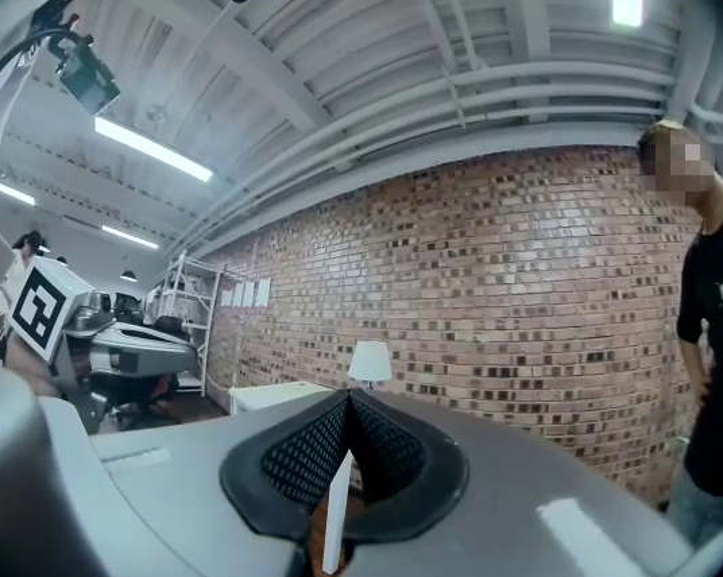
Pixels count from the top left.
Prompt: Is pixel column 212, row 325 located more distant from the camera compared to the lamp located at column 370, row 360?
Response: Yep

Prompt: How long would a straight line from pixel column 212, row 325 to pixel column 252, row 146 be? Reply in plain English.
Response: They're about 2.41 metres apart.

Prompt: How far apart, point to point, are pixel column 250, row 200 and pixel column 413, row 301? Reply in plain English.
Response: It comes to 2.23 metres.

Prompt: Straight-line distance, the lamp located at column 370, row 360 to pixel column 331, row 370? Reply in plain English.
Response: 0.58 metres

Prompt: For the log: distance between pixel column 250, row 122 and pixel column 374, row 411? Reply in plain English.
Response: 2.44 metres

